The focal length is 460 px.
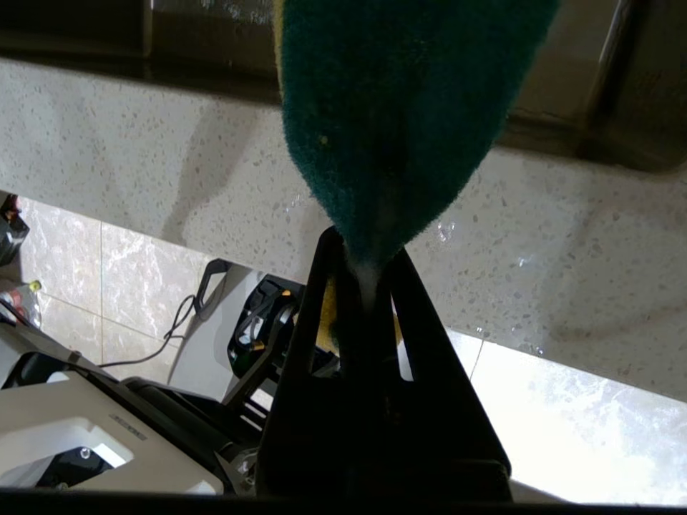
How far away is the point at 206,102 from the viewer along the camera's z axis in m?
0.27

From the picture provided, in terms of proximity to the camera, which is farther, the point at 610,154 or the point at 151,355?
the point at 151,355

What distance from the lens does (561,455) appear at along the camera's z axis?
1127 mm

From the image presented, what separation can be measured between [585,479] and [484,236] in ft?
3.75

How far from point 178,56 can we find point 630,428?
1184mm

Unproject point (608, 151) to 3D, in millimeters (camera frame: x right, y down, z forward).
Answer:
(147, -59, 265)

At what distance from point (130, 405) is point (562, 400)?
101.2 cm

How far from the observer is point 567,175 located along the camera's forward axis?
0.22 m

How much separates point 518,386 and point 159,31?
105.7cm

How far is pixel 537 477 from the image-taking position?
1.15 metres

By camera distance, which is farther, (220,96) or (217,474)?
(217,474)

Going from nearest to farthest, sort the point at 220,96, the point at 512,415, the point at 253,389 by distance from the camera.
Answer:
the point at 220,96 → the point at 253,389 → the point at 512,415

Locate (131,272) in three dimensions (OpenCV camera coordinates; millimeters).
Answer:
(-666, 48, 1406)

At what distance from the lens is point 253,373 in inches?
36.87

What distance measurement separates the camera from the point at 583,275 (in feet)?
0.76

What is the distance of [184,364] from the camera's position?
3.753ft

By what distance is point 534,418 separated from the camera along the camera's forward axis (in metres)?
1.14
